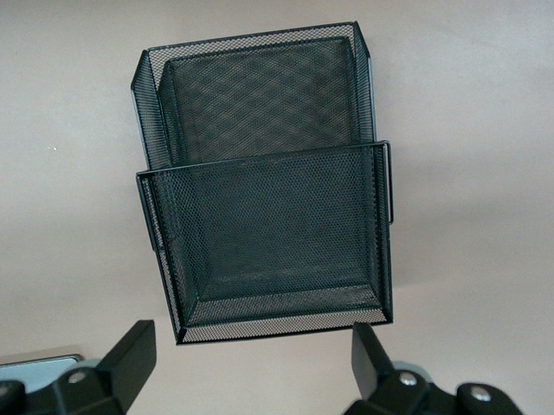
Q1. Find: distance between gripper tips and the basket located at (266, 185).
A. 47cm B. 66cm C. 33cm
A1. C. 33cm

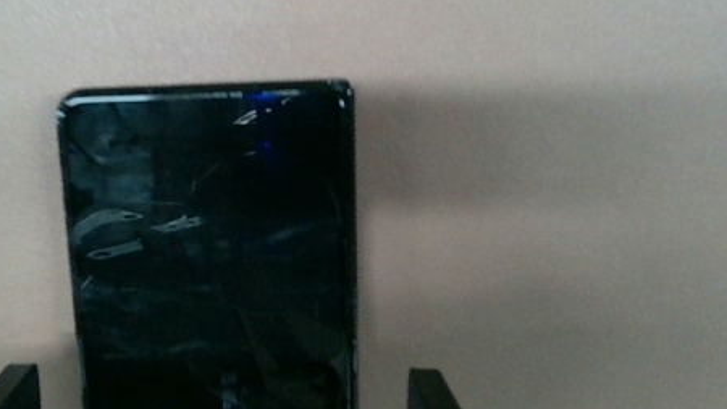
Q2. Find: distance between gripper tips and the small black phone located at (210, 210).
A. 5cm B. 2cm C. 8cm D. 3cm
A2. A. 5cm

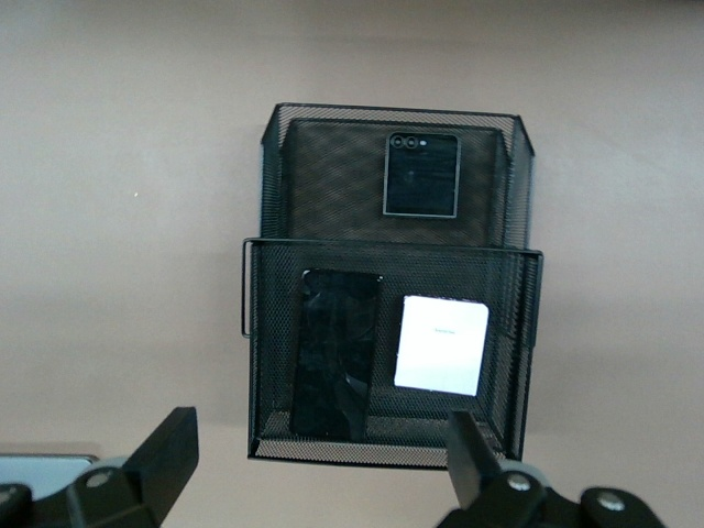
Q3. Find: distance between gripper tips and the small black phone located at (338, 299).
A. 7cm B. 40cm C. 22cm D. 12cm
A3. C. 22cm

